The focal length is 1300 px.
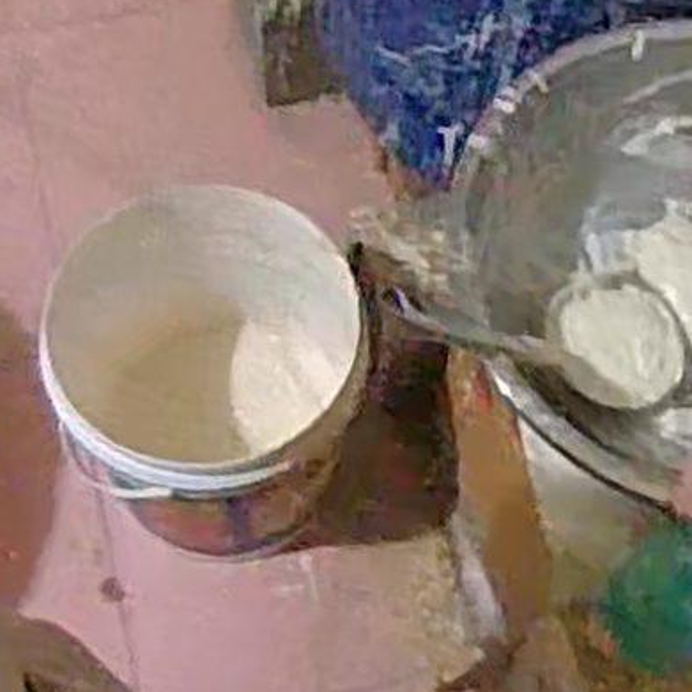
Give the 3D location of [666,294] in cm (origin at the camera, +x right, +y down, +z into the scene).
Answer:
(25.3, -4.0, 102.0)

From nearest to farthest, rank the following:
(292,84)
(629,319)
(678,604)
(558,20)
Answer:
(678,604) → (629,319) → (558,20) → (292,84)

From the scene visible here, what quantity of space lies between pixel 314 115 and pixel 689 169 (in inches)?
32.44

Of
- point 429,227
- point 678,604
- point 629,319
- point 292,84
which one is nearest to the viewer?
point 678,604

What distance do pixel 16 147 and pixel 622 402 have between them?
1.29 metres

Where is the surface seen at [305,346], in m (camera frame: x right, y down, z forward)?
(-0.045, 0.001, 1.458)

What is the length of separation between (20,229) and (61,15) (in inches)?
12.33

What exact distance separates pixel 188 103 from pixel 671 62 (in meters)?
1.01

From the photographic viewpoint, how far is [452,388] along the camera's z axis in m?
1.42

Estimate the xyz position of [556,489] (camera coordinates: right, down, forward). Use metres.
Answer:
(0.155, 0.105, 0.942)

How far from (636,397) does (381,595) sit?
2.017 ft

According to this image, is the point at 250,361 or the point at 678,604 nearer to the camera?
the point at 678,604

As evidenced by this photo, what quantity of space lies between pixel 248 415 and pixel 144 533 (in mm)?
188

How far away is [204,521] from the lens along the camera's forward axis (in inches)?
59.85

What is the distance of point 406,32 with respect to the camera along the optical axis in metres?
1.29

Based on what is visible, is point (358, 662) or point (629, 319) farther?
point (358, 662)

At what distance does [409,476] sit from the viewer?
1.49 m

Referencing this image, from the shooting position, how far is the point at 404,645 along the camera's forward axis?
1.48 metres

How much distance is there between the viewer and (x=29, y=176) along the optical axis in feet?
6.53

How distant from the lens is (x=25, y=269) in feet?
5.97

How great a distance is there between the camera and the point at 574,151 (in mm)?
1076

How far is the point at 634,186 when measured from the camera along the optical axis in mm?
1098

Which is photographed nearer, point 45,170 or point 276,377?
point 276,377
